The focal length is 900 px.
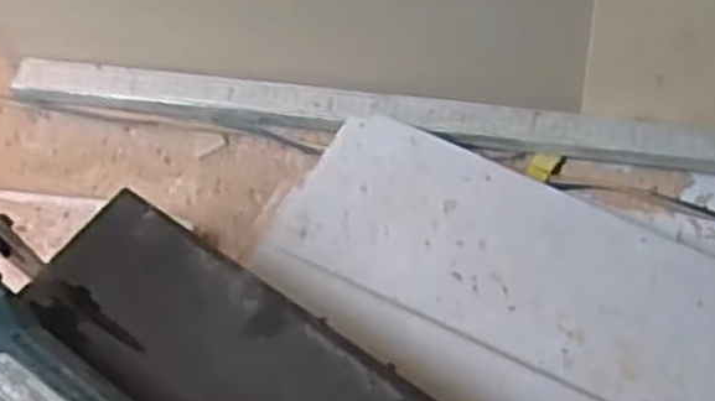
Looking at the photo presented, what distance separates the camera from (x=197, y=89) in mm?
667

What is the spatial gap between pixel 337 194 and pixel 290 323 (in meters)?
0.123

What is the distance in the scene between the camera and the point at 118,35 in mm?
681

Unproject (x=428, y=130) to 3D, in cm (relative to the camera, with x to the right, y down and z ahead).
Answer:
(5.0, -4.8, 61.8)

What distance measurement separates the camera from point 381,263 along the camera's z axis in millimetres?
565

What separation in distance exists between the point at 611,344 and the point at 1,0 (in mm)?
479

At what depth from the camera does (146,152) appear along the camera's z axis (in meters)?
0.666

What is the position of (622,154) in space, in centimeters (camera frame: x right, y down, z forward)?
(18.0, -3.2, 58.9)

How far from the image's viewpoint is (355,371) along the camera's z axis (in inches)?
18.65

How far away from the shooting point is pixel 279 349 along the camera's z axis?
1.597ft

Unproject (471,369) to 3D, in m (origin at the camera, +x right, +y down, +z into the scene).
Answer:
(0.067, 0.099, 0.518)

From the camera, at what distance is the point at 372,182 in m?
0.597

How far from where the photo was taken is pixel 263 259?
572 mm

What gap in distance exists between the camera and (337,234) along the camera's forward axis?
1.897 feet
